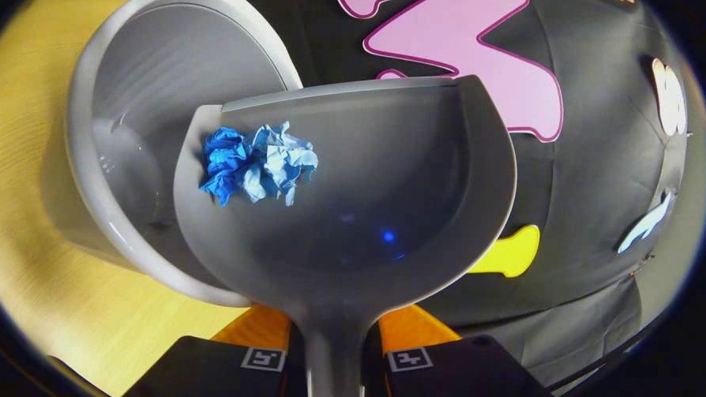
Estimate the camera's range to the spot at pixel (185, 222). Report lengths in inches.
4.8 in

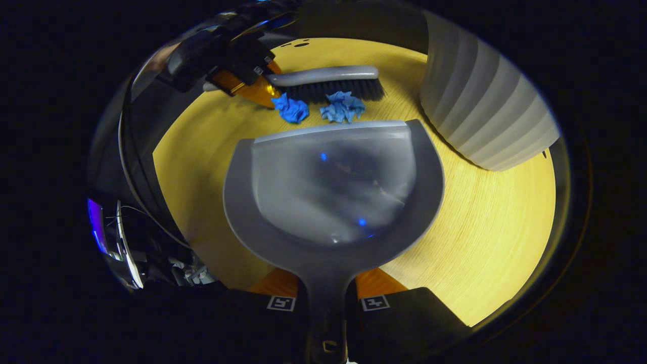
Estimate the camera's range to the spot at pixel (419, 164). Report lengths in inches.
5.3 in

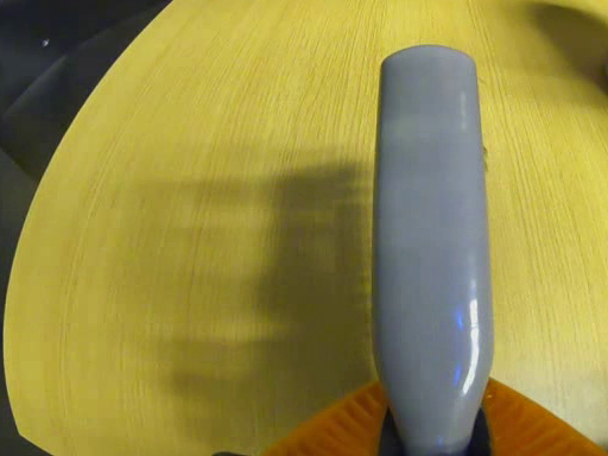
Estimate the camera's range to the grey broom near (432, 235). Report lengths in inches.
4.0 in

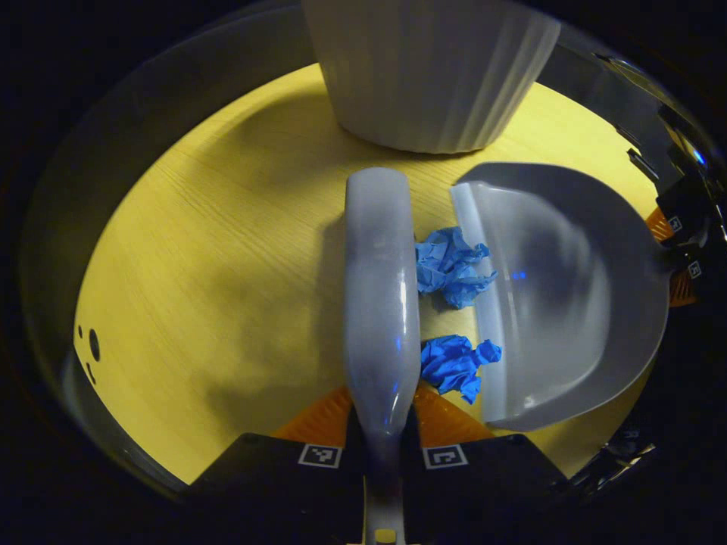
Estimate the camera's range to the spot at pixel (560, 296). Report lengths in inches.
5.2 in

